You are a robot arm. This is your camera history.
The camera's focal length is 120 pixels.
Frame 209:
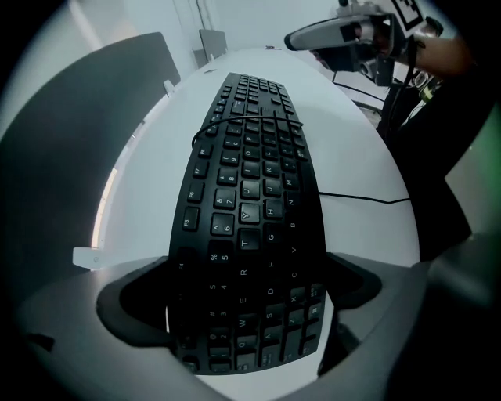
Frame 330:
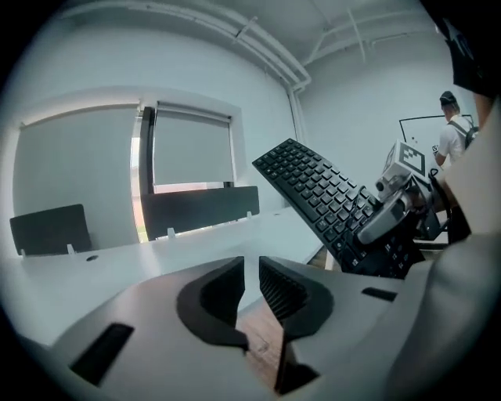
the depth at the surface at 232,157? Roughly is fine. approximately 111 cm
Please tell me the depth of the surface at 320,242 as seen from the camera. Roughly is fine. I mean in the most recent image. approximately 41 cm
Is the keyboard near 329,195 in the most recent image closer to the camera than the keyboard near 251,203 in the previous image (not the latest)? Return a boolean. false
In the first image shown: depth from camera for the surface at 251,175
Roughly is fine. approximately 12 cm
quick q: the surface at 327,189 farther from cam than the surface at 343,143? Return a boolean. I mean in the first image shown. false
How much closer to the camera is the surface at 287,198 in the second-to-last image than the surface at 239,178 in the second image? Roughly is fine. 97 cm
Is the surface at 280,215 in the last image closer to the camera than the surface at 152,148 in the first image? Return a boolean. false
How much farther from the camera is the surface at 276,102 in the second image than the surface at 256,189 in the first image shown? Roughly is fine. 123 cm
